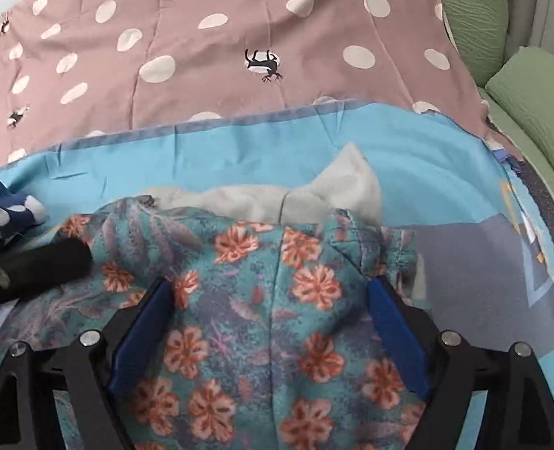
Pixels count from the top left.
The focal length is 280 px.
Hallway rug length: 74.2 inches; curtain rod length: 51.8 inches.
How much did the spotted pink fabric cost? I can't tell its price from the photo.
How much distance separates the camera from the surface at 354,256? 10.6 cm.
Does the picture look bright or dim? It looks fairly bright, with soft, even light across the fabrics.
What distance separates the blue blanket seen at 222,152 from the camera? 36.6 cm.
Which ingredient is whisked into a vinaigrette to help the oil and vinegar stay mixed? Mustard
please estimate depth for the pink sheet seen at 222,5 48.4 cm.
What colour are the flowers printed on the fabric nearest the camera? The flowers are a coral orange colour.
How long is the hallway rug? The hallway rug is 74.2 inches long.
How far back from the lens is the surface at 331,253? 10.1 cm.
